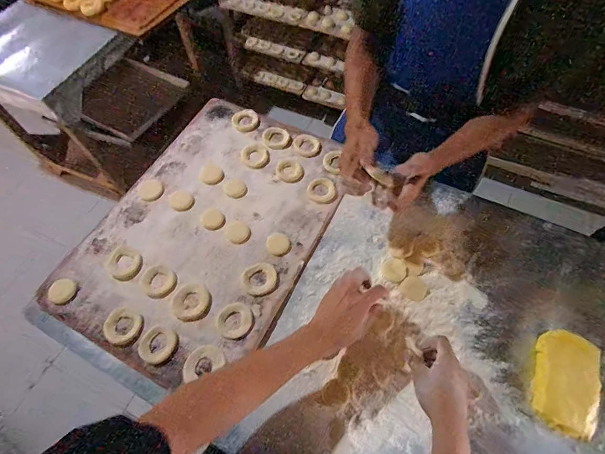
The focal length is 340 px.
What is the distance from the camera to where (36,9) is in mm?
1373

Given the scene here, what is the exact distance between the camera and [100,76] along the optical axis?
1.487 m

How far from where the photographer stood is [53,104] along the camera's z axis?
1391 mm

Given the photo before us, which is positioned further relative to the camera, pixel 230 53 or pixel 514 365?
pixel 230 53

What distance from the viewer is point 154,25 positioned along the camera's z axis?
1.556m

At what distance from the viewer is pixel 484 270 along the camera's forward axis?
65.3 centimetres

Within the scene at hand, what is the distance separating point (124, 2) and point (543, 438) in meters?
2.104

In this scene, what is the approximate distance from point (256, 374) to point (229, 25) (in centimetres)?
185.0

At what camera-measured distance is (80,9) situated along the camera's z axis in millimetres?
1456

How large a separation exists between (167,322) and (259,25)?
5.609 ft

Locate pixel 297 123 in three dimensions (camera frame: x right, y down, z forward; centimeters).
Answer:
(-3.1, -64.2, 210.1)

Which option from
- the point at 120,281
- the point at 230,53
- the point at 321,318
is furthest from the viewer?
the point at 230,53

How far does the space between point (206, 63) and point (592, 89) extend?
5.747ft

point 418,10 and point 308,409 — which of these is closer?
point 308,409

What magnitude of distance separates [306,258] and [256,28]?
63.11 inches

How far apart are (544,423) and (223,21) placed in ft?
6.637

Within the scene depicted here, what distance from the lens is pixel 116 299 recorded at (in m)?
0.631

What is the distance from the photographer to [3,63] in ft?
4.404

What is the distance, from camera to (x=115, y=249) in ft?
2.223

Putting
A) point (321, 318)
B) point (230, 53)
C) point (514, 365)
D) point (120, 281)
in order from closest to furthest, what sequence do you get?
point (321, 318) → point (514, 365) → point (120, 281) → point (230, 53)

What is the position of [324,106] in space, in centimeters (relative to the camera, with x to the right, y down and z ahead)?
(13.1, -71.2, 198.6)

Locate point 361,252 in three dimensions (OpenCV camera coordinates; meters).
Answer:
(0.118, 0.052, 0.676)

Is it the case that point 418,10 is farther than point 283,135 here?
No
